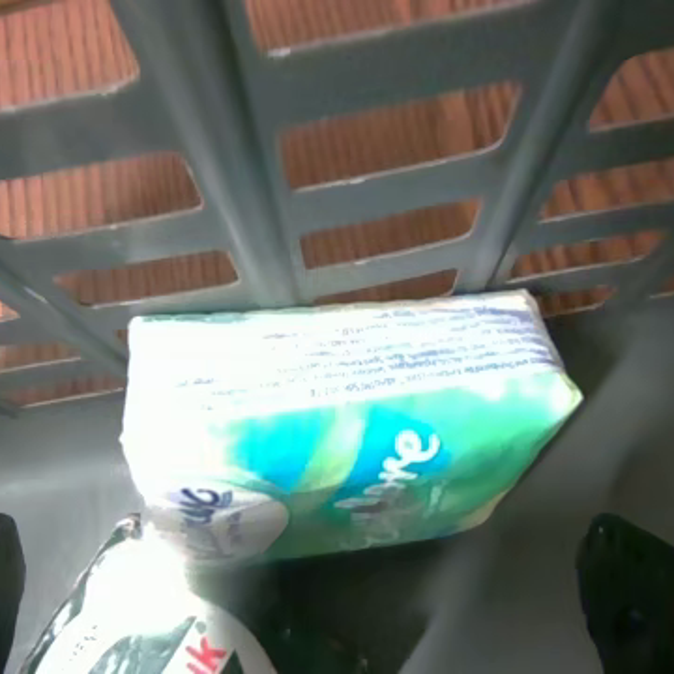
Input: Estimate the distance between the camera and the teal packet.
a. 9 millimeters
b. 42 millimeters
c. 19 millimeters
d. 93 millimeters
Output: d
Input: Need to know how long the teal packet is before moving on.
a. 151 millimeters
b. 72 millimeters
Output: b
